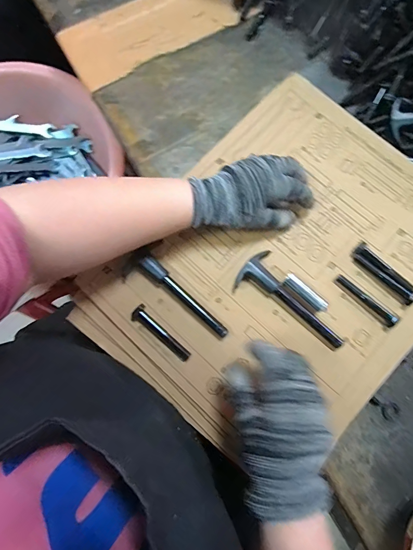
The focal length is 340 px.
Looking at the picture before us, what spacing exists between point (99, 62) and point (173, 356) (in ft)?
1.303

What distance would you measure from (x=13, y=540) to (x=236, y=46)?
1.822ft

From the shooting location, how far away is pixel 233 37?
475 mm

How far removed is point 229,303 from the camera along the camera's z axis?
37.3cm

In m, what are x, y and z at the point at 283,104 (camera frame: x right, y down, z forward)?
(0.096, -0.213, 0.424)

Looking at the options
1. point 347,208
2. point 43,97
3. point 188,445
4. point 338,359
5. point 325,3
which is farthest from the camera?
point 43,97

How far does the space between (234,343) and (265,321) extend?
1.67 inches

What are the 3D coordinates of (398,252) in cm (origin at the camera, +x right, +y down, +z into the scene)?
(21.7, -2.5, 38.4)

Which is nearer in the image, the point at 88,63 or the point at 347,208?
the point at 347,208

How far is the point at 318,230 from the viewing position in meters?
0.393

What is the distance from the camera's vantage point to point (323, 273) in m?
0.380

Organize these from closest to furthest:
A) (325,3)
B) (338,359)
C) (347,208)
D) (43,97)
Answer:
(338,359), (347,208), (325,3), (43,97)

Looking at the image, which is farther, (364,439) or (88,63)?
(88,63)

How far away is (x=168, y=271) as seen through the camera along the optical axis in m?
0.372

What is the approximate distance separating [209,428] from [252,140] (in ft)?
1.090

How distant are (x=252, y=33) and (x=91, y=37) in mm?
222

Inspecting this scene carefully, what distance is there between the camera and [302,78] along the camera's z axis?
0.440m

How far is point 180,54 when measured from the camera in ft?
1.530

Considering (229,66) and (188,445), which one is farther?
(229,66)

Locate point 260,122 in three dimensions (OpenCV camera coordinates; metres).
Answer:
(0.067, -0.188, 0.419)

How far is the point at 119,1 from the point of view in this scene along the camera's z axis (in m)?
0.491

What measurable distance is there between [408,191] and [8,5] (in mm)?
865

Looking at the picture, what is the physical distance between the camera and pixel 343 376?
0.349m
